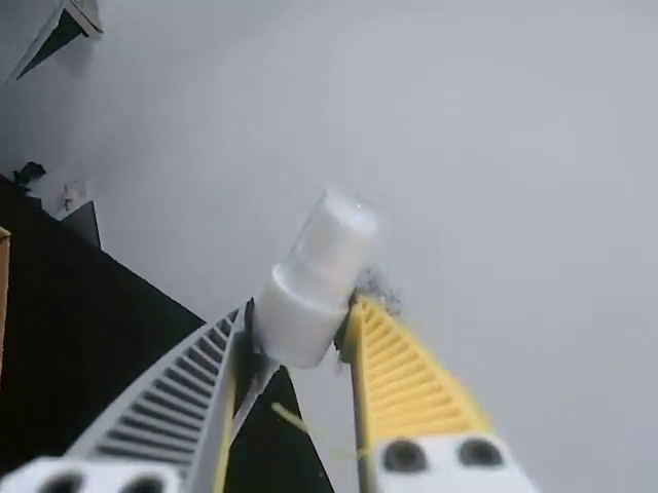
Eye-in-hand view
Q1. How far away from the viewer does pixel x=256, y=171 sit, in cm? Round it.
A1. about 72 cm

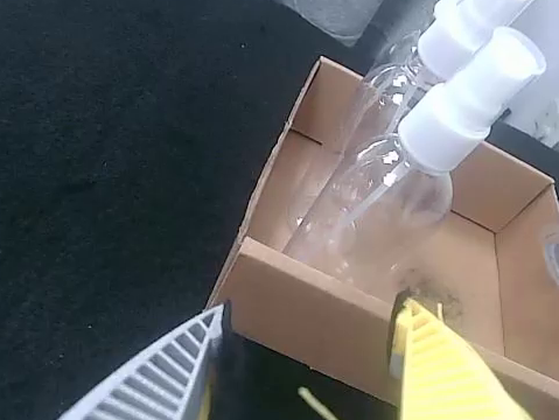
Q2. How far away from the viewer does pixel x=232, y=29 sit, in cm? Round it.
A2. about 37 cm

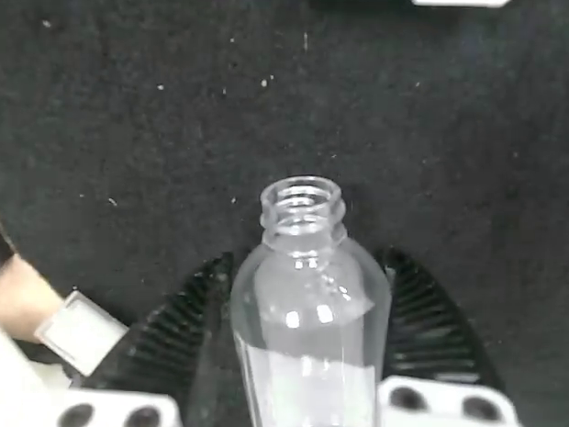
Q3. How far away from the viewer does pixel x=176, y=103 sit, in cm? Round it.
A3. about 11 cm

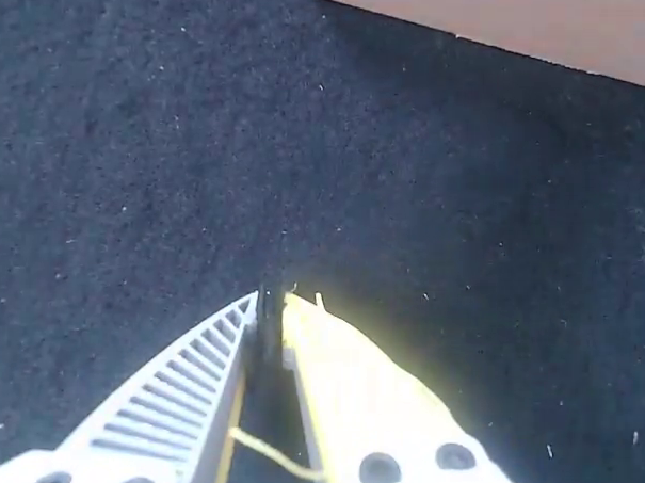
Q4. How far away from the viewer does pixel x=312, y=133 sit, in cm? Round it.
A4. about 16 cm

